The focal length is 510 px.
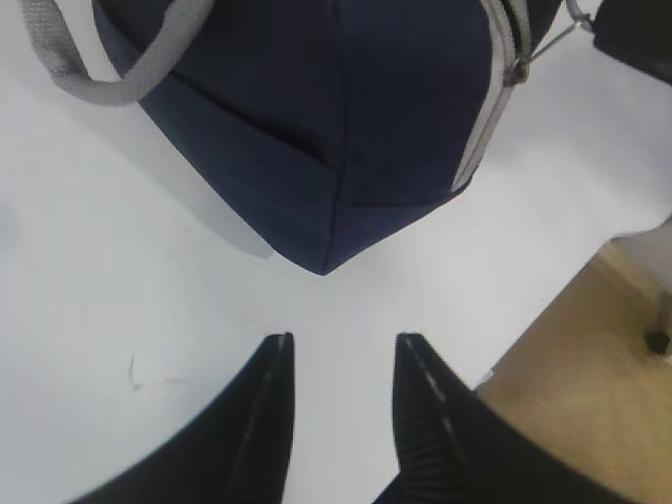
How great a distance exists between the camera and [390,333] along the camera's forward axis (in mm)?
356

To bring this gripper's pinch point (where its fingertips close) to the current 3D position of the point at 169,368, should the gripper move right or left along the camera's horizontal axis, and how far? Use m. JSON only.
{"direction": "left", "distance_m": 0.106}

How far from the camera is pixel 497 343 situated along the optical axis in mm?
374

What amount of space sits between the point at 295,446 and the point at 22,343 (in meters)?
0.175

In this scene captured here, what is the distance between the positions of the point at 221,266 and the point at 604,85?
0.348m

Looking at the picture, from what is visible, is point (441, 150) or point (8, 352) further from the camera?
point (8, 352)

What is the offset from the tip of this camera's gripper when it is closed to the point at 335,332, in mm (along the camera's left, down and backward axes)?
(3, 34, -228)

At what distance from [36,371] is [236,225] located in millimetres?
146

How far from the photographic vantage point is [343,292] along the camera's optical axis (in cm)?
35.5

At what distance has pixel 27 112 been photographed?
33.5cm

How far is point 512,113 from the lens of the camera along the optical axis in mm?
416

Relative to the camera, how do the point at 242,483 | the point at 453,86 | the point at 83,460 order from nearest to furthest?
1. the point at 242,483
2. the point at 453,86
3. the point at 83,460

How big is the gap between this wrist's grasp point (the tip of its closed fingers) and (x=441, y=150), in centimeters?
9.3

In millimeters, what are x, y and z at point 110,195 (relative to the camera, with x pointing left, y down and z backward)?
(145, -25, -335)

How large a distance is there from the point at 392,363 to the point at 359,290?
2.14 inches

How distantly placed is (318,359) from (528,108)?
0.260m

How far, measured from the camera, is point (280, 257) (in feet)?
1.150

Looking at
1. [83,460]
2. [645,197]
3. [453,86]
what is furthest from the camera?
[645,197]

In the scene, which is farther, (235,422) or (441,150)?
(441,150)

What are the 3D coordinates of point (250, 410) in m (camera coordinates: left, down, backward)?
(0.014, 0.028, -0.084)

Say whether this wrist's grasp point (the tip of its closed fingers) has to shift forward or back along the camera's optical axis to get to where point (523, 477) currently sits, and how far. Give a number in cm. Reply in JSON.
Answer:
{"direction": "back", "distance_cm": 5.4}

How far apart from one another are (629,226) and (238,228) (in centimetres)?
31.0

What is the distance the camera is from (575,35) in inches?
17.46

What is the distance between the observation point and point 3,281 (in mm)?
312

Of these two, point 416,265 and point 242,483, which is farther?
point 416,265

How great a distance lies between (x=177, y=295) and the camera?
1.090 feet

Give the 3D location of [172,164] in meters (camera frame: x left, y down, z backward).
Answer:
(0.110, -0.047, -0.348)
